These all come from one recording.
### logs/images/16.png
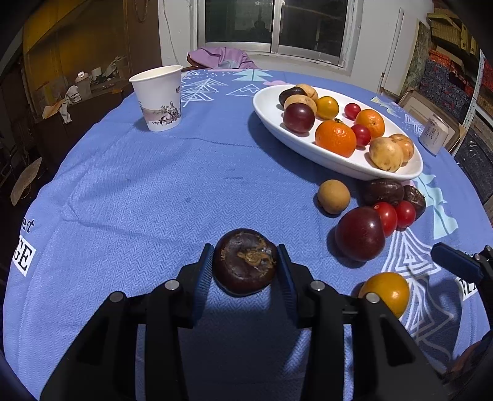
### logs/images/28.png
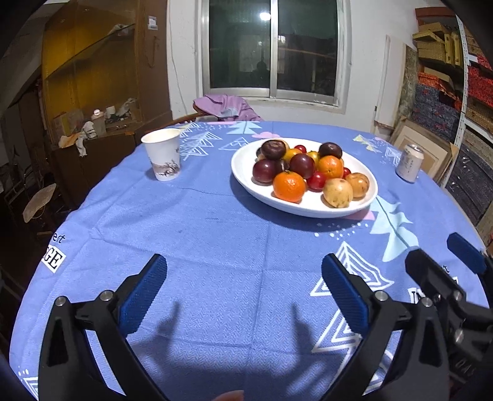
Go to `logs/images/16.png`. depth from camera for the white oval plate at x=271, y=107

The white oval plate at x=271, y=107 is at a depth of 24.8cm.

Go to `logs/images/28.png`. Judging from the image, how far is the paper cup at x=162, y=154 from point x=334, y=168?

The vector from the paper cup at x=162, y=154 to point x=334, y=168 has a length of 28.9cm.

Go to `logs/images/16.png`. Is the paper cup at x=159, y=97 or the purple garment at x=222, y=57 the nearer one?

Measured from the camera, the closer of the paper cup at x=159, y=97 and the purple garment at x=222, y=57 is the paper cup.

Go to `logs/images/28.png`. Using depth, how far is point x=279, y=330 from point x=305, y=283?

The distance of point x=279, y=330 from point x=305, y=283 is about 5.8cm.

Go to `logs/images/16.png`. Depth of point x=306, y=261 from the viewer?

The estimated depth of point x=306, y=261 from the camera is 12.5cm.

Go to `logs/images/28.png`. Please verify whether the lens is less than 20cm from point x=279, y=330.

yes

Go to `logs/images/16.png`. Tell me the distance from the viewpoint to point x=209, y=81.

The camera is separated from point x=209, y=81 by 38.9cm.

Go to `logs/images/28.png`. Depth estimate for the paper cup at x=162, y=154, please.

The distance between the lens and the paper cup at x=162, y=154 is 29.6cm.

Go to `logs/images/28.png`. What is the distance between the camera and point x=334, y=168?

The depth at point x=334, y=168 is 28.2cm.

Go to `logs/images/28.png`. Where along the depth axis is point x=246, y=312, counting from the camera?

Point x=246, y=312 has a depth from the camera of 15.4cm.

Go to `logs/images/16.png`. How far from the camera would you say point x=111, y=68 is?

Relative to the camera, point x=111, y=68 sits at a depth of 81.9cm.

